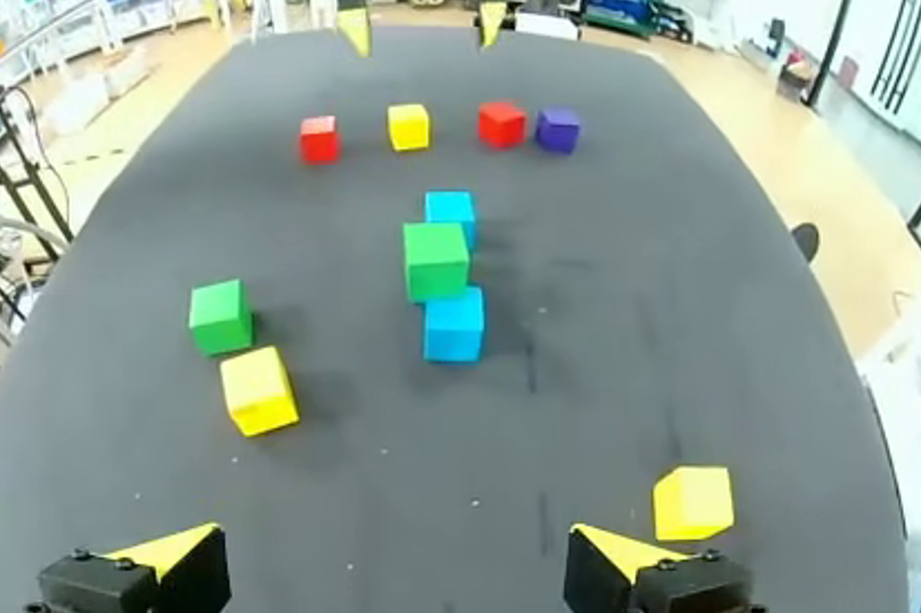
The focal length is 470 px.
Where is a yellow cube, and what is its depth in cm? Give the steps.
Pixel: (253, 377)
Edges: (245, 355), (270, 429)
Size in pixels = sqrt((270 - 245)^2 + (429 - 355)^2) = 78 px
Actual size: about 4.0 cm
Distance from the camera = focal length * actual size / size in pixels = 470 * 4.0 / 78 = 24.1 cm
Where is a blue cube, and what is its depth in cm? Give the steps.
Pixel: (451, 317)
Edges: (454, 297), (454, 362)
Size in pixels = 362 - 297 = 65 px
Actual size: about 3.6 cm
Distance from the camera = focal length * actual size / size in pixels = 470 * 3.6 / 65 = 26.0 cm
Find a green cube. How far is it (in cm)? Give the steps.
Pixel: (435, 248)
Edges: (437, 224), (437, 297)
Size in pixels = 297 - 224 = 73 px
Actual size: about 3.8 cm
Distance from the camera = focal length * actual size / size in pixels = 470 * 3.8 / 73 = 24.5 cm
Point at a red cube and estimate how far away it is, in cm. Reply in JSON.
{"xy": [500, 121], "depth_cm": 36.0}
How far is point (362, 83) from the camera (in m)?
0.47
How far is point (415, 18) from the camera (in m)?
2.83
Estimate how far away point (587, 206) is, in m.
0.34
